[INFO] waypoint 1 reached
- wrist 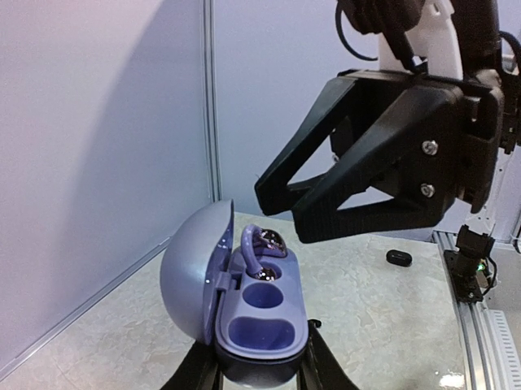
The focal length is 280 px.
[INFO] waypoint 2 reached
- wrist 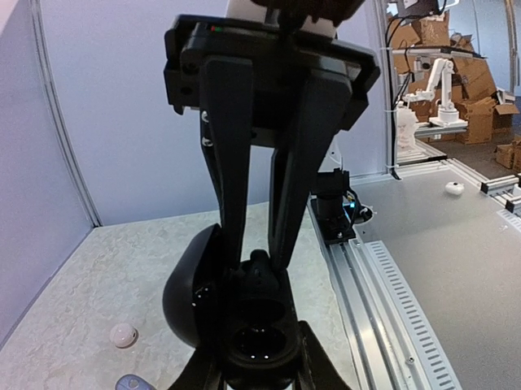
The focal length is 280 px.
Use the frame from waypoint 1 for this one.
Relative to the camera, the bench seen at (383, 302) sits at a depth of 19.3 in.
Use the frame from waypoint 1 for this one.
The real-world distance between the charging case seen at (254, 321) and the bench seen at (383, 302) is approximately 20.5 in.
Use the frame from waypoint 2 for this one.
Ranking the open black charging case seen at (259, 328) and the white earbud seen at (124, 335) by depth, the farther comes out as the white earbud.
